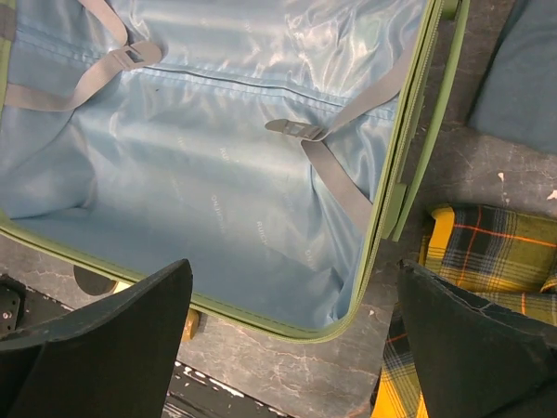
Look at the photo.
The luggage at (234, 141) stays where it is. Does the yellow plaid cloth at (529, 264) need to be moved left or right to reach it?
left

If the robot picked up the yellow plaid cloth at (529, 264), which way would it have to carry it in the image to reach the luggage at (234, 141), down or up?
up

